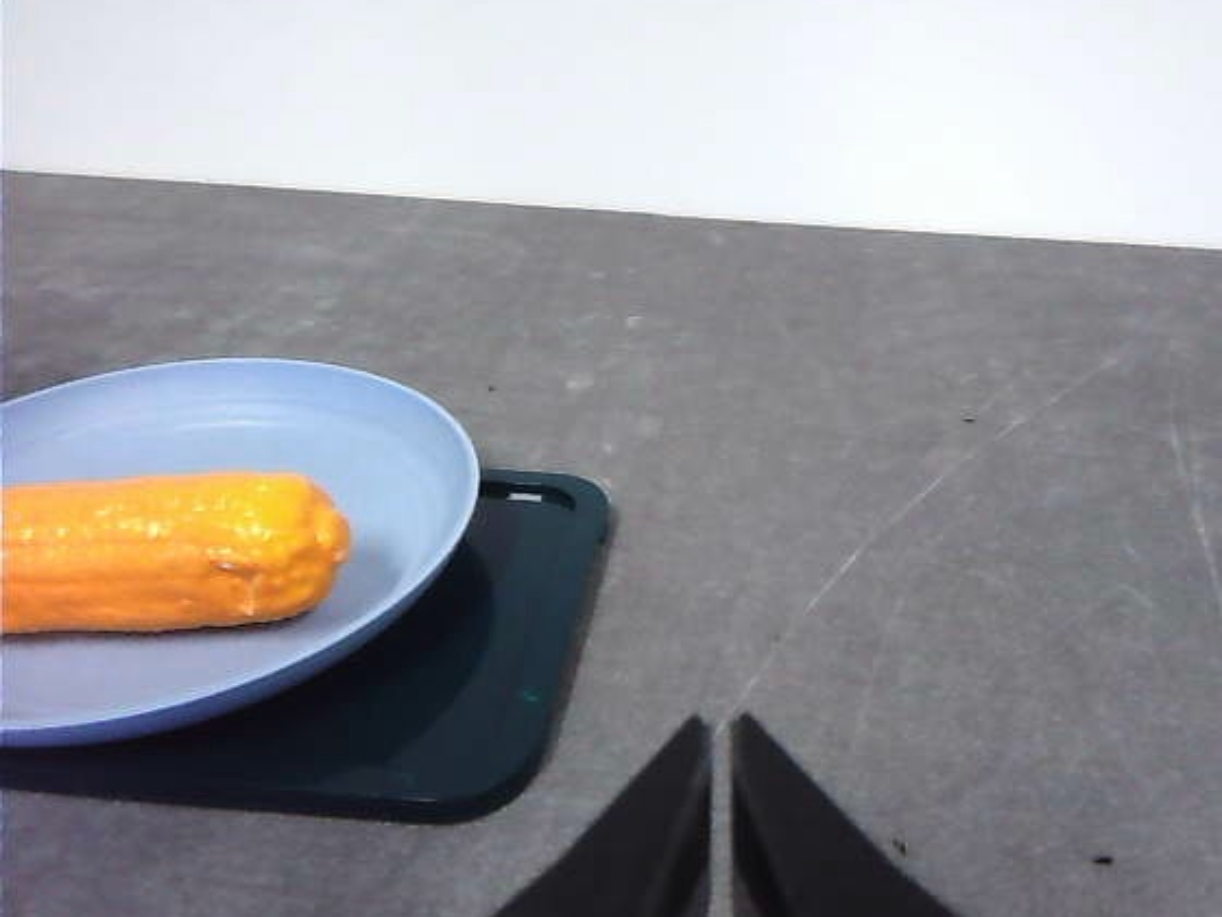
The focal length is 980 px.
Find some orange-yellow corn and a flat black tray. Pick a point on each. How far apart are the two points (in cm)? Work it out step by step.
Orange-yellow corn: at (164, 551), depth ≈ 28.0 cm
Flat black tray: at (470, 686), depth ≈ 29.6 cm
Difference across the image ≈ 9.2 cm
Depth difference = 29.6 - 28.0 = 1.6 cm
Distance = √(difference across the image² + depth difference²) = √(9.2² + 1.6²) = 9.3 cm
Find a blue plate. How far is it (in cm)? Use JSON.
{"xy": [330, 435], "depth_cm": 39.0}
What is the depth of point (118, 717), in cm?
24.2
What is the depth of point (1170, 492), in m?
0.42
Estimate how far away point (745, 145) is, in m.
0.69
